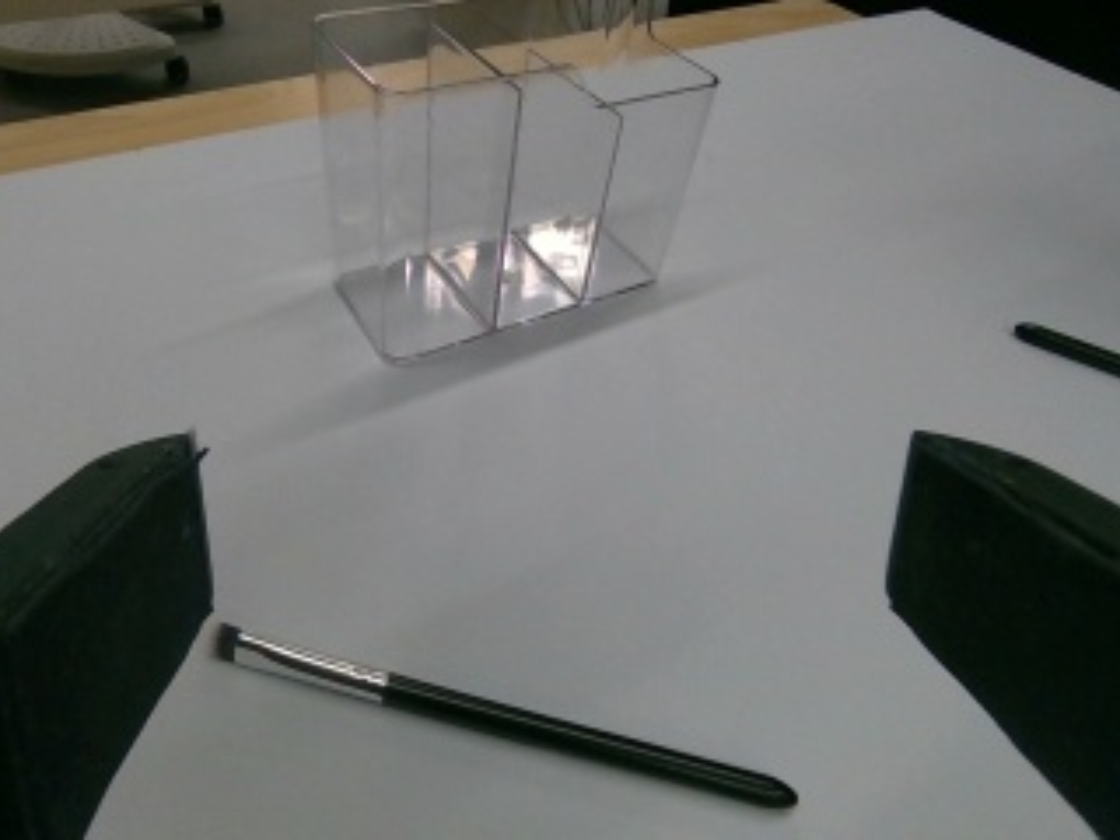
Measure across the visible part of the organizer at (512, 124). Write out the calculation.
Real size: about 13.1 cm
Opposite edges: (331, 189), (693, 154)
Apparent size = sqrt((693 - 331)^2 + (189 - 154)^2) = 364 px
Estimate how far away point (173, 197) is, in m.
0.34
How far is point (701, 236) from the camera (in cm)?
35.0
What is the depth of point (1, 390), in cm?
25.7
